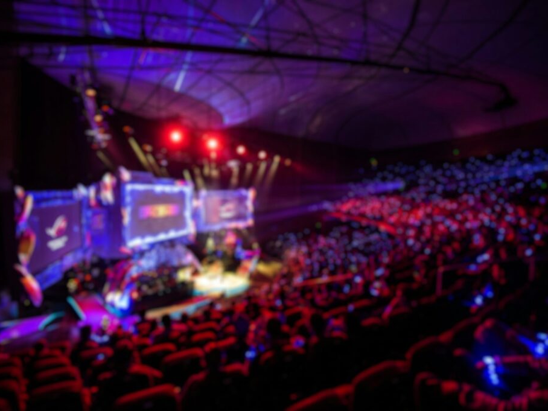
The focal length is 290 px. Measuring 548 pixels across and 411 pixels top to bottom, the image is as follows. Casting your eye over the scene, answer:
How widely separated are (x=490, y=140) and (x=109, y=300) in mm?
15380

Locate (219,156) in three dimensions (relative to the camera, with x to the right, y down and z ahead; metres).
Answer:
(-2.43, -2.18, 12.99)

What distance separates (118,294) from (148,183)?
3.38 m

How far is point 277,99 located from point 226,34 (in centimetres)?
431

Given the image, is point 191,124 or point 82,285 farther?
point 191,124

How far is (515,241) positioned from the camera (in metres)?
9.09

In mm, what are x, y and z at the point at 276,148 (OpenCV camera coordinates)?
(103, -2672, 13703)

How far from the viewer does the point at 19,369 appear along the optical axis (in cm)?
312

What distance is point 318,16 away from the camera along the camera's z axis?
5.50m

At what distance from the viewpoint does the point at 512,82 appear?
350 inches

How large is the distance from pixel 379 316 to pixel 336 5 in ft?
17.9

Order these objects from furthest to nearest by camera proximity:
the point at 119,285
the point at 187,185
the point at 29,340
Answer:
the point at 187,185 > the point at 119,285 > the point at 29,340

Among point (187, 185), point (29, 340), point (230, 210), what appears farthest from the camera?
point (230, 210)

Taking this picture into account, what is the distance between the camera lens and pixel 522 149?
11.2 m

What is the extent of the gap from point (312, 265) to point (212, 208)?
16.6 ft

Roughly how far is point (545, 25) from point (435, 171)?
9628mm

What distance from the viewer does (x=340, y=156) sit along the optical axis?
16.5m

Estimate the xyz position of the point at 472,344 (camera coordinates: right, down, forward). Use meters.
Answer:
(2.50, 1.75, 3.63)

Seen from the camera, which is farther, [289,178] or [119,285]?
[289,178]

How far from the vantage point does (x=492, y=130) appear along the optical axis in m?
12.1

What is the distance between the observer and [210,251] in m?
13.6

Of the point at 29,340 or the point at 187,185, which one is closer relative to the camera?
the point at 29,340

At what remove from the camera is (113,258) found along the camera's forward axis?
8.64m
